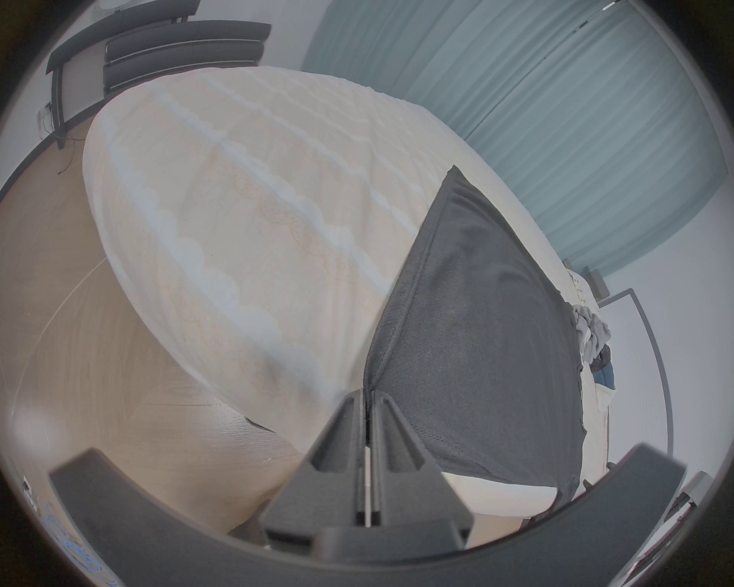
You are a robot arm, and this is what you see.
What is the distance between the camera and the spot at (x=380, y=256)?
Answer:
The camera is 14.4cm from the spot at (x=380, y=256).
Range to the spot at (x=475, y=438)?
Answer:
The spot at (x=475, y=438) sits about 12.7cm away.
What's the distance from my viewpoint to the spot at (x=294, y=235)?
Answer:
I'd estimate 11.5cm.
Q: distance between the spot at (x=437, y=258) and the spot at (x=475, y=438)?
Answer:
I'd say 16.5cm.
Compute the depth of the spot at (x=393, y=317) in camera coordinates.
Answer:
The depth is 12.9cm.
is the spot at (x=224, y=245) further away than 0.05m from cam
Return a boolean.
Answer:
True
